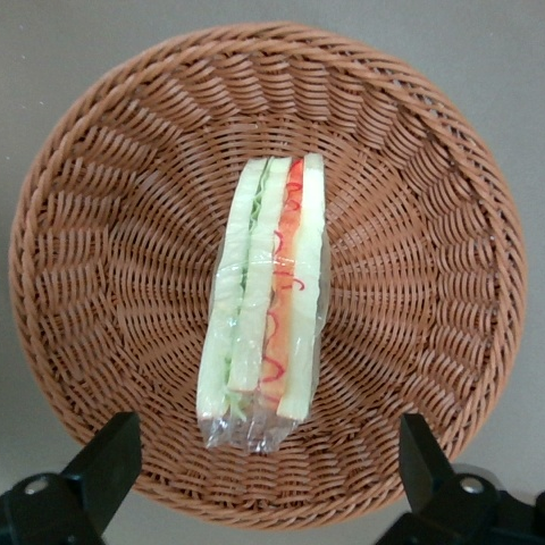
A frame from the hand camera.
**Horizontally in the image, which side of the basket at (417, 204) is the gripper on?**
left

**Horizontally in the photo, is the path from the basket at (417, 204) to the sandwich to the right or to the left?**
left

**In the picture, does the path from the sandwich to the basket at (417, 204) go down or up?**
up

